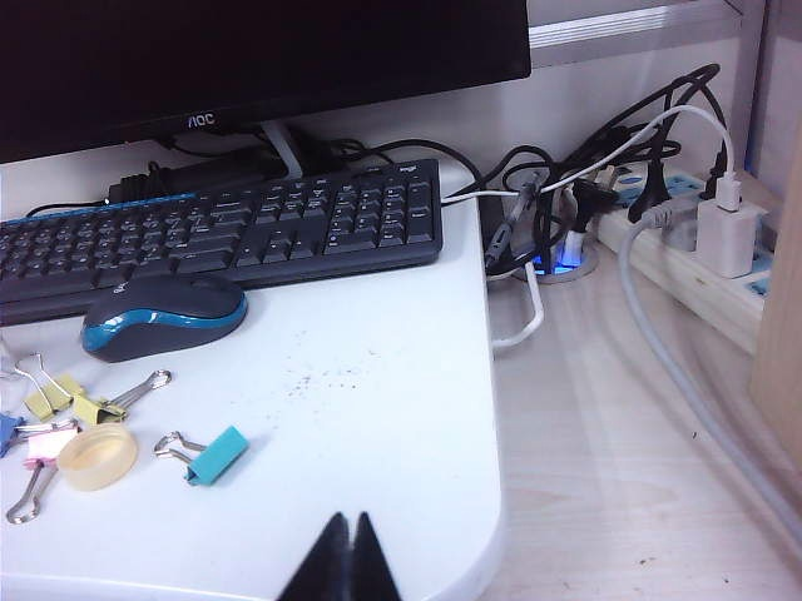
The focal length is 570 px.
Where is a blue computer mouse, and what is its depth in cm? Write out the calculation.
Location: (159, 313)
Edge pixels: (154, 276), (169, 350)
Span in the image = √((169 − 154)² + (350 − 276)²) = 76 px
True span ≈ 4.8 cm
Depth = focal length × true span / span in the image = 570 × 4.8 / 76 = 36.0 cm
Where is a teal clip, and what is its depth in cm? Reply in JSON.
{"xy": [229, 445], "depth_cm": 25.4}
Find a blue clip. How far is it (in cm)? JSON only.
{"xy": [9, 425], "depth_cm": 30.3}
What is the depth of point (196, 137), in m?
0.59
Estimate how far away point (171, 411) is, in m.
0.30
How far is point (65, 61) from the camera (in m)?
0.47
